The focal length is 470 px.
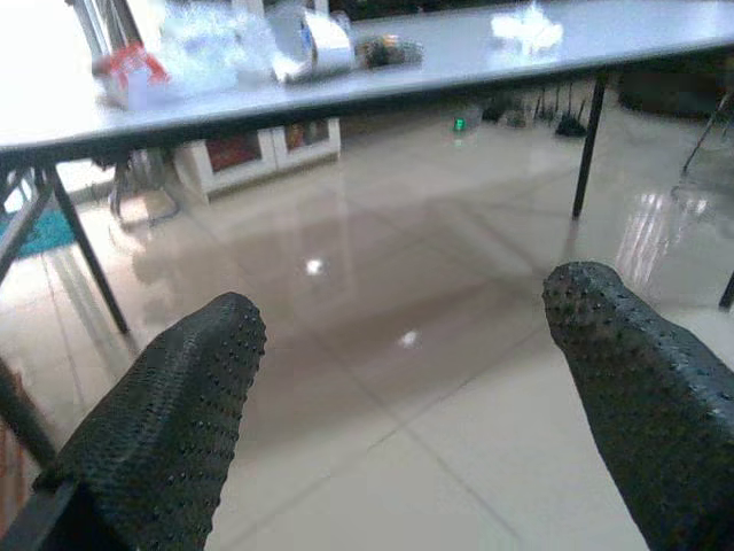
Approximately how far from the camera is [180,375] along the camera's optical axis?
65 mm

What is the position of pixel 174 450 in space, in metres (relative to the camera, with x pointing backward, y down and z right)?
(-0.060, 0.023, -0.025)

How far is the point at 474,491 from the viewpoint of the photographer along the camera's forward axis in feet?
2.74

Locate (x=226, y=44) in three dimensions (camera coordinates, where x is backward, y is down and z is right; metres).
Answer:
(-0.583, -0.287, -0.181)

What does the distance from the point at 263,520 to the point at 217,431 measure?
0.86 metres

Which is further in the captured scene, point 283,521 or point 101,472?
point 283,521

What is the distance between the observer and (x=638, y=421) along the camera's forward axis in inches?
2.67

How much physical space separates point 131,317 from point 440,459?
914 mm

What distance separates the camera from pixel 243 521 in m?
0.82

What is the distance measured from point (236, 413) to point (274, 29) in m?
0.64

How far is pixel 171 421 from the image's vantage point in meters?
0.06

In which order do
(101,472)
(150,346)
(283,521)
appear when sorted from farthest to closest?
(283,521)
(150,346)
(101,472)

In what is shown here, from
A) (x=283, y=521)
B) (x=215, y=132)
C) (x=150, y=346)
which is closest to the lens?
(x=150, y=346)

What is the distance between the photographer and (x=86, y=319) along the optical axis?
4.199 feet

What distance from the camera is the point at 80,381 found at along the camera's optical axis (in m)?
1.10

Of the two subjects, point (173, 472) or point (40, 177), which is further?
point (40, 177)

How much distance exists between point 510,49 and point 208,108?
0.47 m

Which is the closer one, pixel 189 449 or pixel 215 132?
pixel 189 449

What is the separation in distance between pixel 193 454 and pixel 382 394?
980mm

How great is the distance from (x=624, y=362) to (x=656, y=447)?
0.01 meters

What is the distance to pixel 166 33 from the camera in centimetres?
57.6

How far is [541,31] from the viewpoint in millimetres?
703

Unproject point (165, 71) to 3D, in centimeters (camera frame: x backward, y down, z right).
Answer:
(-54.7, -23.7, -24.1)
